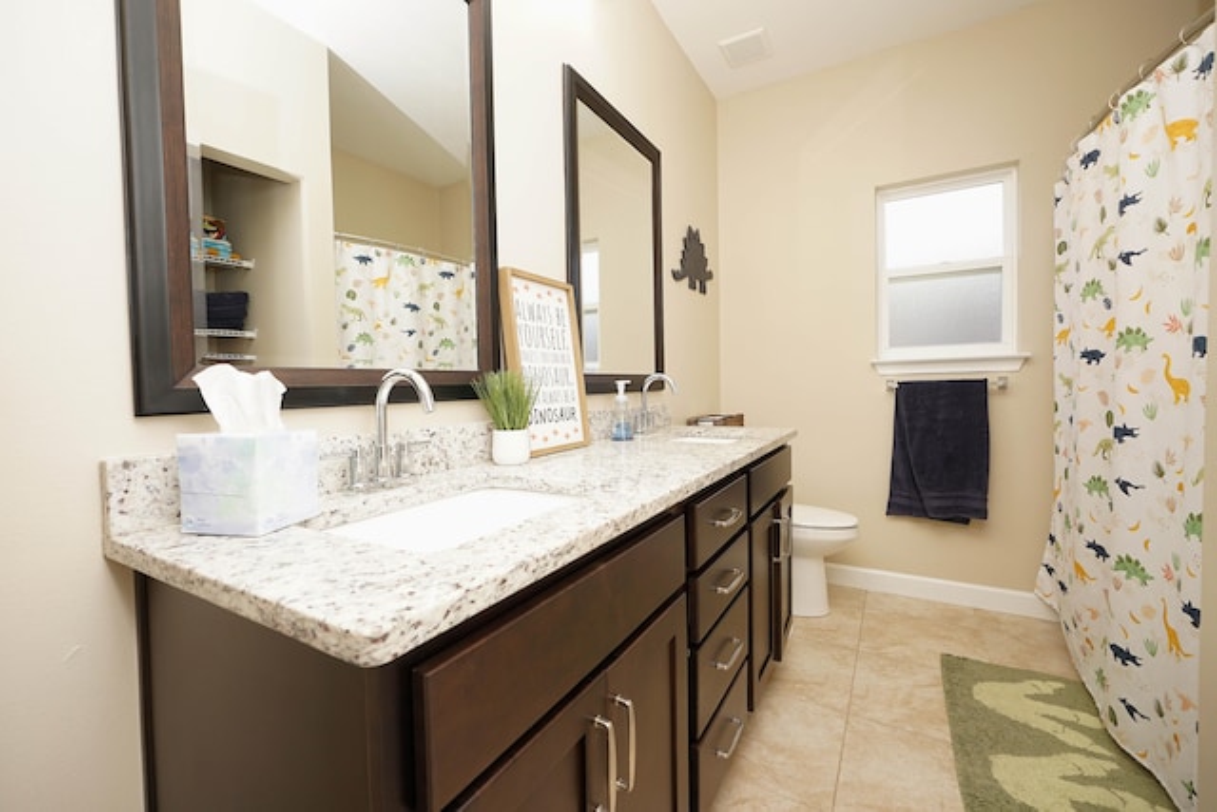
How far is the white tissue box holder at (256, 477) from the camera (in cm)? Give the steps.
Endpoints: (177, 483), (320, 483)
Actual size ≈ 17.6 cm
Size in the image = 320 - 177 = 143 px
Focal length ≈ 520 px
Distance = focal length · actual size / size in the image = 520 · 17.6 / 143 = 64.0 cm
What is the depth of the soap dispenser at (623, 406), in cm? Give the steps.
Endpoints: (625, 379), (621, 441)
Actual size ≈ 20.8 cm
Size in the image = √((625 - 621)² + (441 - 379)²) = 62 px
Distance = focal length · actual size / size in the image = 520 · 20.8 / 62 = 174.5 cm
